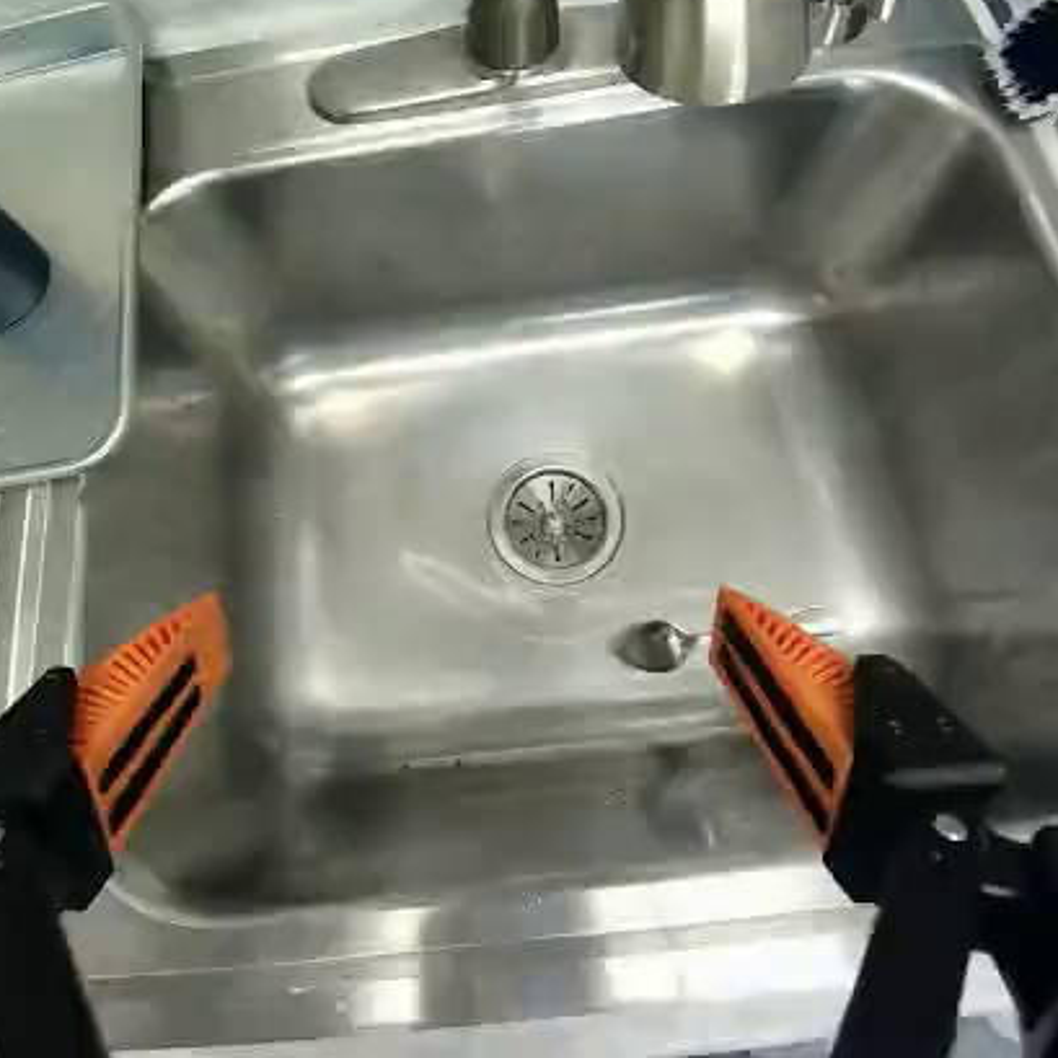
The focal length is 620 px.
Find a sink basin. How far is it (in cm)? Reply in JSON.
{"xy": [505, 378], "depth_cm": 54.5}
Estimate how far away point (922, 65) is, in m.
0.371
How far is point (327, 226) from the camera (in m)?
0.441
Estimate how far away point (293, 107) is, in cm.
39.8
